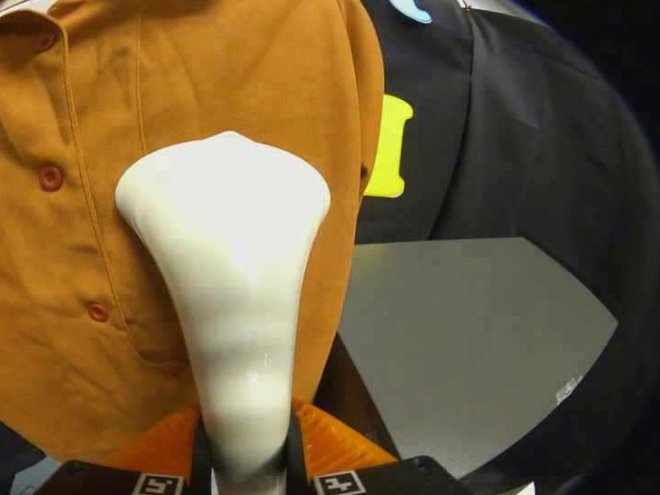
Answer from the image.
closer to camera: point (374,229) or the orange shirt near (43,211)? The orange shirt near (43,211)
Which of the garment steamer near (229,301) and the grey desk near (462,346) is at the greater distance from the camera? The grey desk
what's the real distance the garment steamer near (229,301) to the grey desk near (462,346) Roughly 217 millimeters
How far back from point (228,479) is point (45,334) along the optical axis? Roughly 35 millimeters
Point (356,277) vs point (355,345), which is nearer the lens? Point (355,345)
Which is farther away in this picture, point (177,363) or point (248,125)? Point (177,363)
